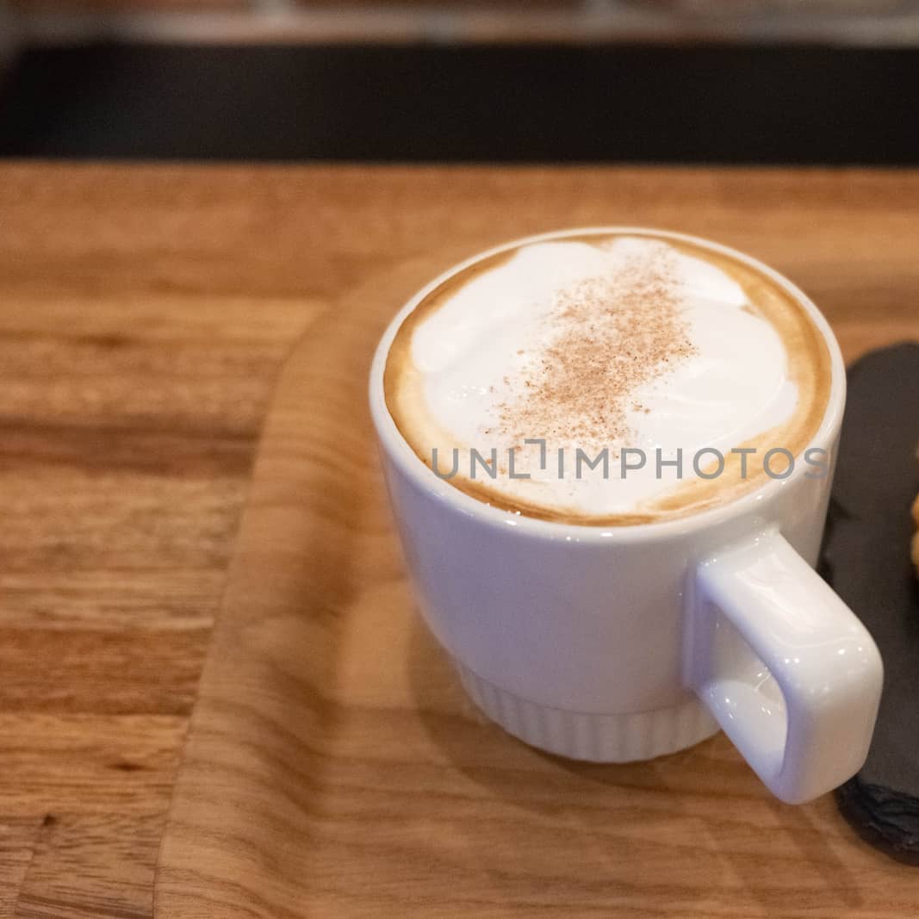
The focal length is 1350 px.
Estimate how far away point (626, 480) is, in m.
0.235
